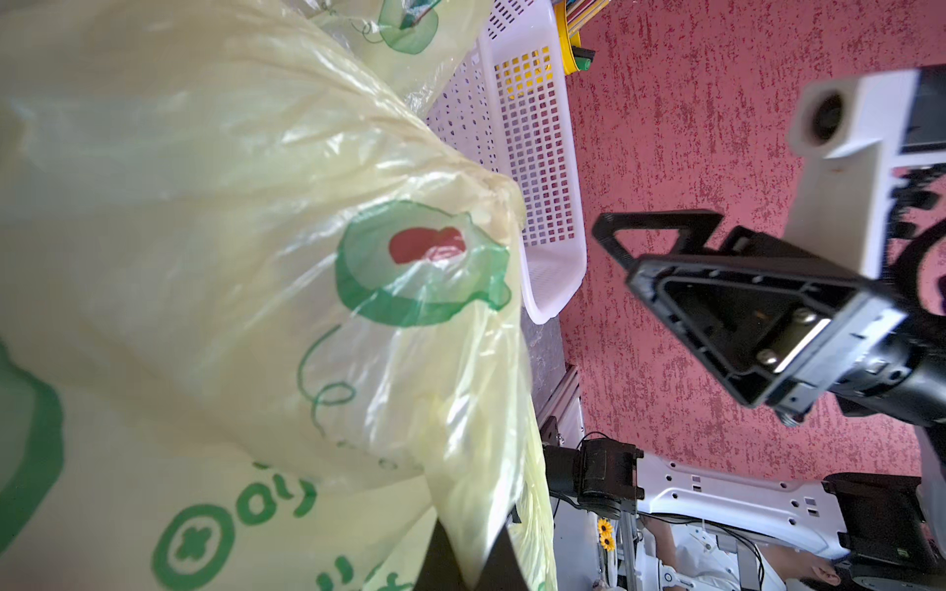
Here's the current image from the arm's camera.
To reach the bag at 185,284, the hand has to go left.
